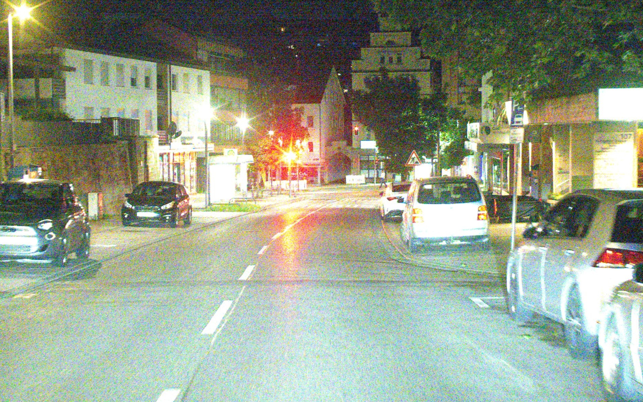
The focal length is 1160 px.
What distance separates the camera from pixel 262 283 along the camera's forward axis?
668 inches

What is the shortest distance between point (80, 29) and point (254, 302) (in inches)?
2543

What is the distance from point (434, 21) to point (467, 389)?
14780 millimetres

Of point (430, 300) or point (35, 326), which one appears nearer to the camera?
point (35, 326)

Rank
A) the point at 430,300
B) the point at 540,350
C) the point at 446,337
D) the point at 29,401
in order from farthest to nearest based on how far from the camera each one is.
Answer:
the point at 430,300, the point at 446,337, the point at 540,350, the point at 29,401

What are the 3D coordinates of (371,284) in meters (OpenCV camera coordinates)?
(0.73, 1.20, 16.87)

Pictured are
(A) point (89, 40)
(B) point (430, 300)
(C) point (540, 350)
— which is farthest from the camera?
(A) point (89, 40)

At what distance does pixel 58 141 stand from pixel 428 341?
102 ft

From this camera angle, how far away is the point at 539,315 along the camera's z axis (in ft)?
40.2

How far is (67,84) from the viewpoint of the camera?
68200mm

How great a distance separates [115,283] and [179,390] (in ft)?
30.7

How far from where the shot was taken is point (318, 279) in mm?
17671

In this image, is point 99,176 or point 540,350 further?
point 99,176

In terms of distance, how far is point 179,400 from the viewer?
8.11 metres

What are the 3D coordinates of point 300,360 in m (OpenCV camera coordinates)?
(-0.18, 1.34, 9.80)

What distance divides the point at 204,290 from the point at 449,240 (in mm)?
9262

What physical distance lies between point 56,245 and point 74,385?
37.4 ft

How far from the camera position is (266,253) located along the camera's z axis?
23.9 metres

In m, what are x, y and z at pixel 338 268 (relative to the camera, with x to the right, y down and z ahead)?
(0.29, 1.16, 19.98)

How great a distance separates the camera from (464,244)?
24.4 metres

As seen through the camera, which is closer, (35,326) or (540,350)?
(540,350)

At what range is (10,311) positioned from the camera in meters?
13.7

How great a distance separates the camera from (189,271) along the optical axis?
64.1 ft
